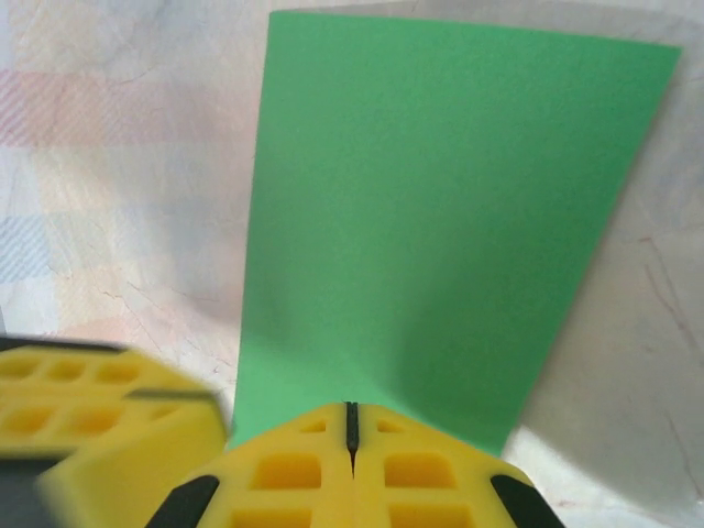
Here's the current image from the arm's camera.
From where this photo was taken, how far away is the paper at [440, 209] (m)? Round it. roughly 0.10 metres
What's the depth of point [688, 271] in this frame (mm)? roughly 69 millimetres
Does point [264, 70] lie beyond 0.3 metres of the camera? no
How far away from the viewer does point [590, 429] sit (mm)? roughly 84 millimetres
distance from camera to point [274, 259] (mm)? roughly 140 millimetres
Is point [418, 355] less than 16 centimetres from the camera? yes
